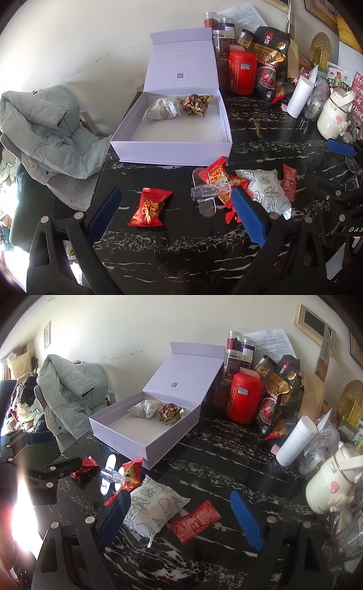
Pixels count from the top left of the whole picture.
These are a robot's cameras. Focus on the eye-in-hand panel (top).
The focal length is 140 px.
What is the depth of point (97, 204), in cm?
7.5
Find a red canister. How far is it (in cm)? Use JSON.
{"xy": [241, 73], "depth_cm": 37.6}
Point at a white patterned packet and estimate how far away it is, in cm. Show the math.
Position in the image: (162, 109)
Endpoints: (160, 98), (162, 120)
Span in pixels = sqrt((162 - 160)^2 + (120 - 98)^2) = 22 px
Actual span ≈ 5.8 cm
Depth = focal length * actual span / span in pixels = 140 * 5.8 / 22 = 36.9 cm
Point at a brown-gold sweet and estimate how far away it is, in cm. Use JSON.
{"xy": [196, 104], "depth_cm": 32.5}
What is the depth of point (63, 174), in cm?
52.2
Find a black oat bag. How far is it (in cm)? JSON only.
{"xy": [270, 61], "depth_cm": 32.8}
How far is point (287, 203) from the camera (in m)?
0.141
